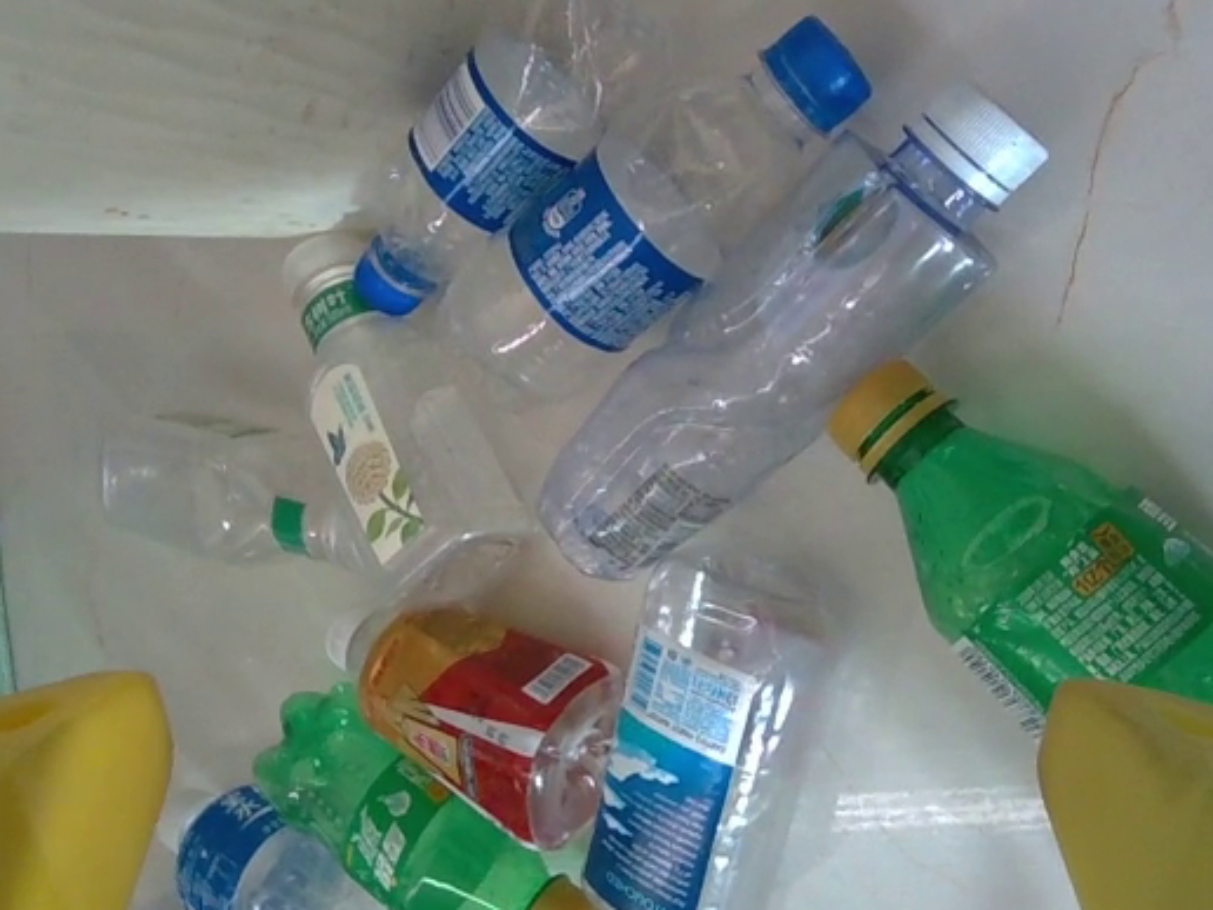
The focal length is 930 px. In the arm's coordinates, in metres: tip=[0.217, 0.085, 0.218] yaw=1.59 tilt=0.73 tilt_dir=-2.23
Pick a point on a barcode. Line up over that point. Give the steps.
Barcode: pixel (553, 683)
Where the gripper would land: (980, 512)
Gap right in the image: about -0.140 m
Gap up in the image: about -0.074 m
Image right, in the arm's axes = (cos(yaw), sin(yaw)) = (cos(1.59), sin(1.59)) = (-0.019, 1.000)
Image up, in the arm's axes = (-sin(yaw), cos(yaw)) = (-1.000, -0.019)
Move = gap right * image right + gap up * image up = -0.140 * (-0.019, 1.000) + (-0.074) * (-1.000, -0.019) = (0.077, -0.139) m
Goal = tip + move = (0.217, 0.085) + (0.077, -0.139) = (0.294, -0.054) m
Distance to move = sqrt(0.077^2 + (-0.139)^2) = 0.159 m
Already lined up (within 0.02 m)? 0.159 >= 0.02, so no
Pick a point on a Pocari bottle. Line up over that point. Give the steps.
Pocari bottle: pixel (631, 231)
Where the gripper would land: (980, 512)
Gap right in the image: about -0.098 m
Gap up in the image: about 0.075 m
Image right, in the arm's axes = (cos(yaw), sin(yaw)) = (cos(1.59), sin(1.59)) = (-0.019, 1.000)
Image up, in the arm's axes = (-sin(yaw), cos(yaw)) = (-1.000, -0.019)
Move = gap right * image right + gap up * image up = -0.098 * (-0.019, 1.000) + 0.075 * (-1.000, -0.019) = (-0.073, -0.099) m
Goal = tip + move = (0.217, 0.085) + (-0.073, -0.099) = (0.144, -0.014) m
Distance to move = sqrt((-0.073)^2 + (-0.099)^2) = 0.123 m
Already lined up (within 0.02 m)? 0.123 >= 0.02, so no
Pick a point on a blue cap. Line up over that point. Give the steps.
Blue cap: pixel (814, 67)
Where the gripper would land: (980, 512)
Gap right in the image: about -0.048 m
Gap up in the image: about 0.118 m
Image right, in the arm's axes = (cos(yaw), sin(yaw)) = (cos(1.59), sin(1.59)) = (-0.019, 1.000)
Image up, in the arm's axes = (-sin(yaw), cos(yaw)) = (-1.000, -0.019)
Move = gap right * image right + gap up * image up = -0.048 * (-0.019, 1.000) + 0.118 * (-1.000, -0.019) = (-0.117, -0.050) m
Goal = tip + move = (0.217, 0.085) + (-0.117, -0.050) = (0.100, 0.035) m
Distance to move = sqrt((-0.117)^2 + (-0.050)^2) = 0.127 m
Already lined up (within 0.02 m)? 0.127 >= 0.02, so no
